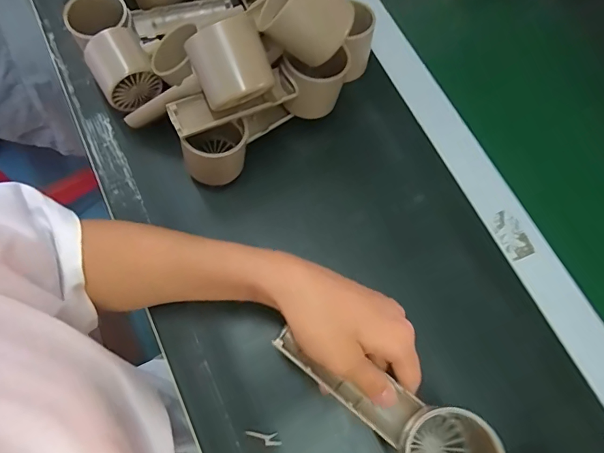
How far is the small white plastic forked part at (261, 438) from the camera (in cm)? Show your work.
Opposite edges: (246, 435), (279, 439)
True size ≈ 2.6 cm
Apparent size = √((279 - 246)² + (439 - 435)²) = 33 px
Focal length ≈ 430 px
Distance = focal length · true size / apparent size = 430 · 2.6 / 33 = 33.9 cm
